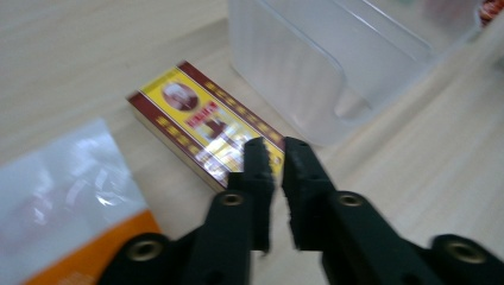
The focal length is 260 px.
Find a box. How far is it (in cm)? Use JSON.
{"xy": [200, 121], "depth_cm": 19.4}
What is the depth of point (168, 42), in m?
0.258
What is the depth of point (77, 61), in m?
0.236
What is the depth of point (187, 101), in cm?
20.1
